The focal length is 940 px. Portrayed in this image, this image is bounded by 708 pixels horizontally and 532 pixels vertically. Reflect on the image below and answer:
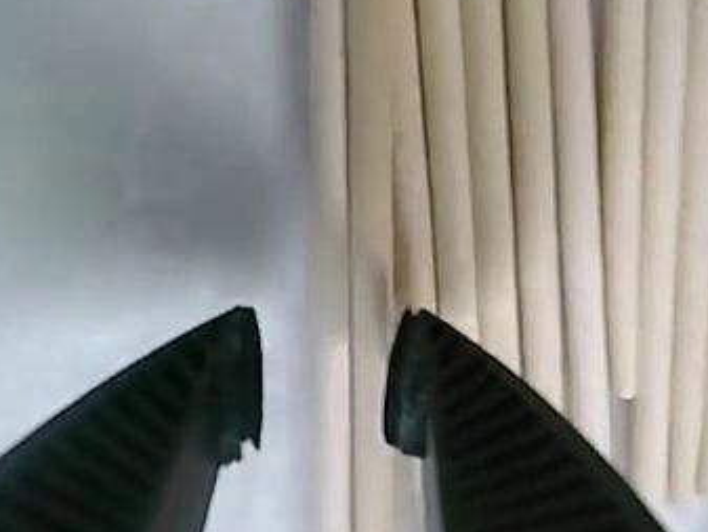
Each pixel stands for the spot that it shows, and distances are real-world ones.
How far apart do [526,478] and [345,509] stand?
6.4 cm

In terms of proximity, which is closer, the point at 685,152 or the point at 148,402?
the point at 148,402

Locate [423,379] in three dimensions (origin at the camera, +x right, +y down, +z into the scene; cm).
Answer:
(0.8, 1.4, 11.8)

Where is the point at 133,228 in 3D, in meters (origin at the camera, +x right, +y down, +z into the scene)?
(-0.032, -0.005, 0.136)

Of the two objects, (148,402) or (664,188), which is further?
(664,188)

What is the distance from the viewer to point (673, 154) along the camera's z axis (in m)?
0.15

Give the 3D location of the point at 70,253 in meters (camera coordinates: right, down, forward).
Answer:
(-0.041, -0.002, 0.135)

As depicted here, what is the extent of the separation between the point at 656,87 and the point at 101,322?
0.298ft

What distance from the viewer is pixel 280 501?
155 mm

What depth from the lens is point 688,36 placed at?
0.14 m

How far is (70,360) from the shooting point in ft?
0.46

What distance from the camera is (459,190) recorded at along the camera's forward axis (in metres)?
0.14

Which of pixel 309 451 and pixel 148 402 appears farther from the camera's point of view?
pixel 309 451

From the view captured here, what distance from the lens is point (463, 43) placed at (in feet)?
0.45

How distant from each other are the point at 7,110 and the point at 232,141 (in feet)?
0.10

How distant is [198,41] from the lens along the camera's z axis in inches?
5.09

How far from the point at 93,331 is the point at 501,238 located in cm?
6.3

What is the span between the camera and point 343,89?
135mm

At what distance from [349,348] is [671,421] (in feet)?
0.19

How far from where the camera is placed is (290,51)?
0.13 m
